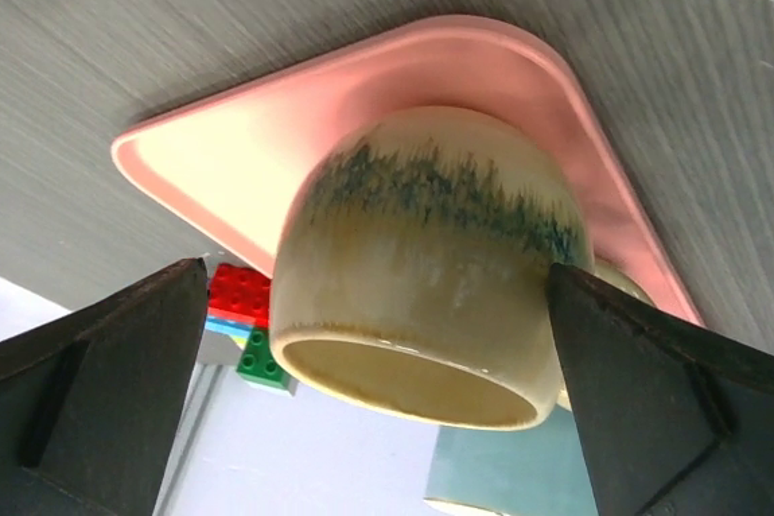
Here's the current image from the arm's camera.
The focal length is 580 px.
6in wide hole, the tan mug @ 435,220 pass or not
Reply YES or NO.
YES

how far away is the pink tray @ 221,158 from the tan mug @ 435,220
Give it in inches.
about 6.1in

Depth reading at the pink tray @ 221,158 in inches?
about 10.6in

